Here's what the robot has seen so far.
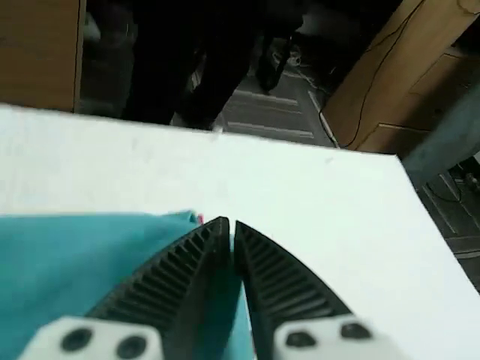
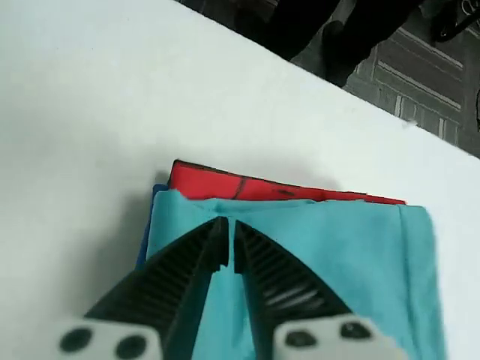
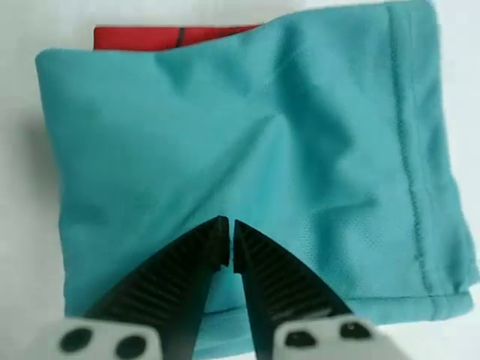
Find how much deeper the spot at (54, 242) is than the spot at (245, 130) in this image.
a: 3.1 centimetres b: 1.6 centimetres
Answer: a
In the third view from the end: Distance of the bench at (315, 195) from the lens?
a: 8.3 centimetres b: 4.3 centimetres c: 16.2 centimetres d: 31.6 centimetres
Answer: d
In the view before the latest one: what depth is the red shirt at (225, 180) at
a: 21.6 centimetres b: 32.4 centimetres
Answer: a
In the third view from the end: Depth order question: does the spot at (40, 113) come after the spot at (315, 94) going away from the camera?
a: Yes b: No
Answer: b
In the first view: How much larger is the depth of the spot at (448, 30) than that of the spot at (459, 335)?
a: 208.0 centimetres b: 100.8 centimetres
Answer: b
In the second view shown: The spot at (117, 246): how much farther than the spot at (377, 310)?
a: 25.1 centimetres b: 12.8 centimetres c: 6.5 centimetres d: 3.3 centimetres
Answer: d
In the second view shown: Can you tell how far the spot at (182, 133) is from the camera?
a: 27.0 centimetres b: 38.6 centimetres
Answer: a
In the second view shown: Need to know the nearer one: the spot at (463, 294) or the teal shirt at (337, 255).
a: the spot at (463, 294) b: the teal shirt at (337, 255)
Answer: b
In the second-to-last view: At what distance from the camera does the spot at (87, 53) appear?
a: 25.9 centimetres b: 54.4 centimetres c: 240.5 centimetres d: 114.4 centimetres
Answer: a
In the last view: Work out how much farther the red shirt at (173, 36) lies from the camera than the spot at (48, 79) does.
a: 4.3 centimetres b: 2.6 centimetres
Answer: a
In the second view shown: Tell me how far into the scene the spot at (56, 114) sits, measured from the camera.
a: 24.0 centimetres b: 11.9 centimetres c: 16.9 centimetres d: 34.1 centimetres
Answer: a
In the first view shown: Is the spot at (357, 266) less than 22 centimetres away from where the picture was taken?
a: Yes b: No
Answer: b
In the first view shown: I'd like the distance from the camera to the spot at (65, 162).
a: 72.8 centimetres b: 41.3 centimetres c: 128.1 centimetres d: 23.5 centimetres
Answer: d
